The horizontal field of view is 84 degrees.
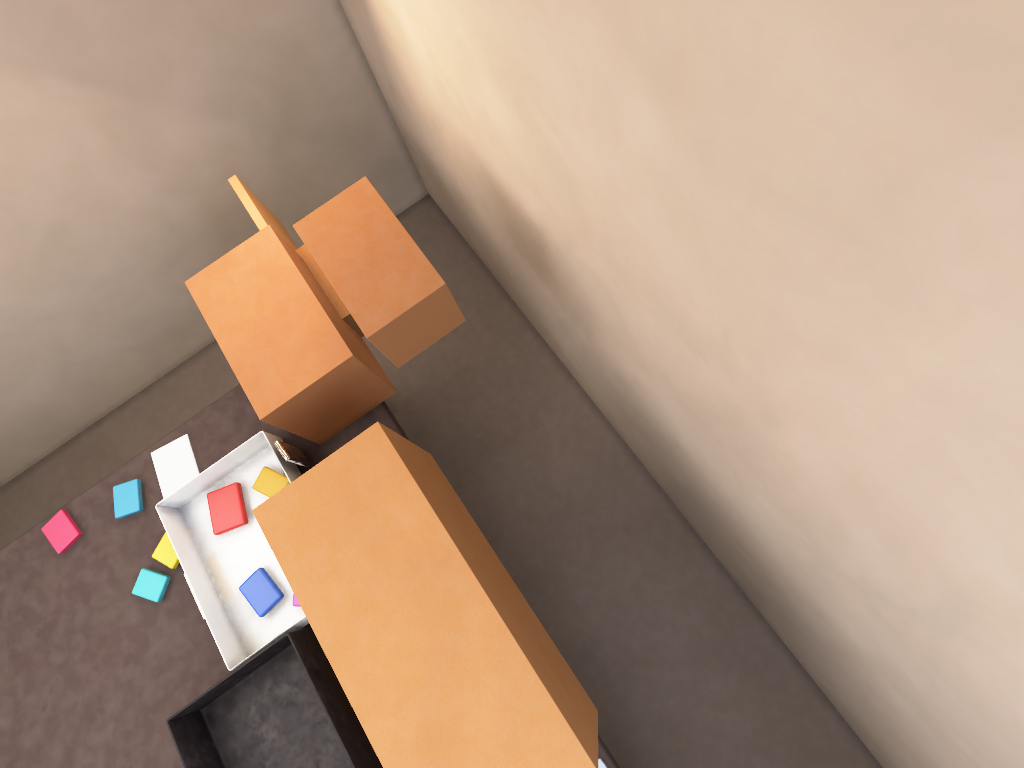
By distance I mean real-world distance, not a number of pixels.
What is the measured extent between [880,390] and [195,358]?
9.770 feet

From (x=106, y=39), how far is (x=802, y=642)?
9.174 ft

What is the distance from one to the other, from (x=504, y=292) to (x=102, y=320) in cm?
171.2

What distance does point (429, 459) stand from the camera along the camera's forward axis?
1.707m

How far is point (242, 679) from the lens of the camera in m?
1.679

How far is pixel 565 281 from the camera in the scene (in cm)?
163.4

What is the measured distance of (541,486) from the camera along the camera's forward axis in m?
2.441

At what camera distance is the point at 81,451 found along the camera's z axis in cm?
280.2

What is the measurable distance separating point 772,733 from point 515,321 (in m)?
1.909

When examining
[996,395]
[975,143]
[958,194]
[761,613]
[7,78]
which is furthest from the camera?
[761,613]

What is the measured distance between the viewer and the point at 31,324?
220.6 cm

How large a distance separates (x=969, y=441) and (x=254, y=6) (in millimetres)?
2142

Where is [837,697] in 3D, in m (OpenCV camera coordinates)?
(1.097, 1.056, 1.931)

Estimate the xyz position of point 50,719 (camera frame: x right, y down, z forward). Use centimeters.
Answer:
(-139.5, 101.4, 173.2)

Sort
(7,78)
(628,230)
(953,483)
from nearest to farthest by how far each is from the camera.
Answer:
(953,483)
(628,230)
(7,78)

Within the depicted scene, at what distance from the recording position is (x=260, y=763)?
1608mm

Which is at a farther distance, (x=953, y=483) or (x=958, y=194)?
(x=953, y=483)

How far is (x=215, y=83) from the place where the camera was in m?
1.901

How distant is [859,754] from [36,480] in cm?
371.9

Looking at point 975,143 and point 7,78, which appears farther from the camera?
point 7,78

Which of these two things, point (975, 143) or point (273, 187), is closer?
point (975, 143)

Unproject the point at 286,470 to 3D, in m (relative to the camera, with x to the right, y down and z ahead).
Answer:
(-0.688, 0.264, 1.749)

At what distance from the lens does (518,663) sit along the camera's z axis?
117.3 centimetres
